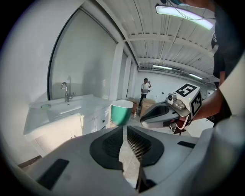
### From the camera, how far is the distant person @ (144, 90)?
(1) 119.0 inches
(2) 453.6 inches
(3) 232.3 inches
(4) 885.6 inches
(1) 119.0 inches

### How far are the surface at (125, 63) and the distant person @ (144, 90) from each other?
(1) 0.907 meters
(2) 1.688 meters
(2) 1.688 meters

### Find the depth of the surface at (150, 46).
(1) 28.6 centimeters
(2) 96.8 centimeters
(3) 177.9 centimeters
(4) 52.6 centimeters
(3) 177.9 centimeters

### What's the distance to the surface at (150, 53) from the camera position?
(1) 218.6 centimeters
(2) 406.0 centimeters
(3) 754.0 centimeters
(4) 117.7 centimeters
(1) 218.6 centimeters

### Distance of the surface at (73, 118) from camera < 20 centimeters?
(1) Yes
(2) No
(2) No

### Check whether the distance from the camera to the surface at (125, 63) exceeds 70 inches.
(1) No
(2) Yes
(2) Yes

